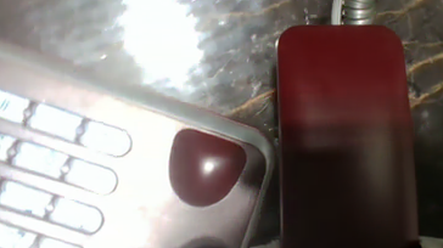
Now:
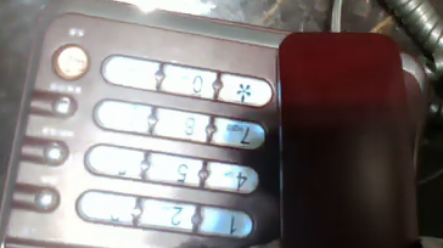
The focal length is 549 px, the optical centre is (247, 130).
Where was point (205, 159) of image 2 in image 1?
[54, 195]
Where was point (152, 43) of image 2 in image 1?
[29, 83]
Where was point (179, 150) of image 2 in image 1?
[32, 182]
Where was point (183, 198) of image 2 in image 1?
[26, 226]
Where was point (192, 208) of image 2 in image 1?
[33, 237]
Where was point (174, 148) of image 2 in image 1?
[28, 180]
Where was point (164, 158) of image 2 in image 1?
[17, 187]
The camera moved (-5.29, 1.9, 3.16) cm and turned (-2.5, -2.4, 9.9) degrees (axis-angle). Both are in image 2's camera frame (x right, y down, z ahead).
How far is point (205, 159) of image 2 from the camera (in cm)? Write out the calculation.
In image 1: (54, 195)
Lens distortion: small
Without the rotation = (54, 195) rotated by (2.5, 2.4, -9.9) degrees = (92, 200)
Parallax in x = 92 - 205 = -113 px
Pixels from centre = 92 - 247 = -155 px
Depth = (focal length * move right - pixels from centre * move ahead) / parallax = (549 * (-5.29) - (-155) * 3.16) / (-113) = (-2904.21 - (-489.8)) / (-113) = -2414.41 / (-113) = 21.4 cm
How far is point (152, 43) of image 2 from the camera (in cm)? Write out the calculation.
In image 1: (29, 83)
Lens distortion: small
Without the rotation = (29, 83) rotated by (2.5, 2.4, -9.9) degrees = (48, 96)
Parallax in x = 48 - 152 = -104 px
Pixels from centre = 48 - 247 = -199 px
Depth = (focal length * move right - pixels from centre * move ahead) / parallax = (549 * (-5.29) - (-199) * 3.16) / (-104) = (-2904.21 - (-628.84)) / (-104) = -2275.37 / (-104) = 21.9 cm
